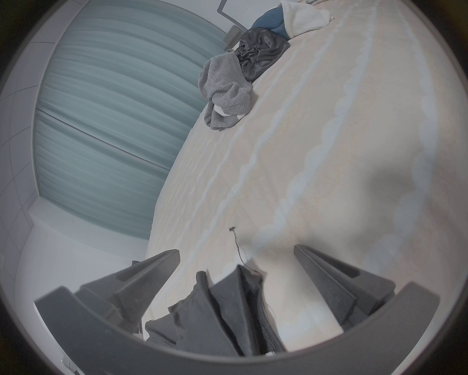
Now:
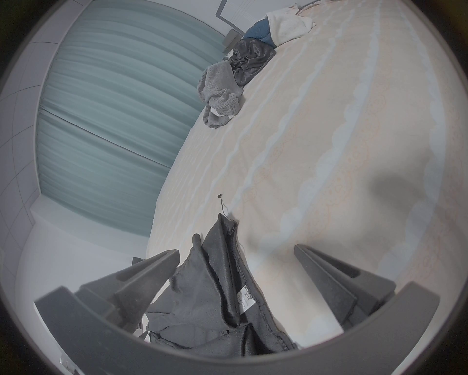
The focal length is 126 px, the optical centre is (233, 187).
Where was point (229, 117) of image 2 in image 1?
[238, 117]
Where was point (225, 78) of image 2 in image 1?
[232, 70]
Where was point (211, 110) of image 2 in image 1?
[215, 109]
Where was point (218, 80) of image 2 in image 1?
[224, 73]
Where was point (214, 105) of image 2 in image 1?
[218, 102]
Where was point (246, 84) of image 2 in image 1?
[257, 78]
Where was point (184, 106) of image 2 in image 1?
[184, 106]
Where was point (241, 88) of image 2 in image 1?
[250, 84]
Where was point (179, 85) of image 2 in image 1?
[179, 84]
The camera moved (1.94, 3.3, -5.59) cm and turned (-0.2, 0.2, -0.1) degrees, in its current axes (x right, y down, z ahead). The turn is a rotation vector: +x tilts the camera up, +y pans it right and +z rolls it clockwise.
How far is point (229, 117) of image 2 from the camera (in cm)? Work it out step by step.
Match in image 1: (238, 117)
Lens distortion: too large to triangulate
Depth: about 28.6 cm
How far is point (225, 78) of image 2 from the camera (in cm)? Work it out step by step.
Match in image 1: (232, 70)
Lens distortion: too large to triangulate
Depth: about 28.8 cm
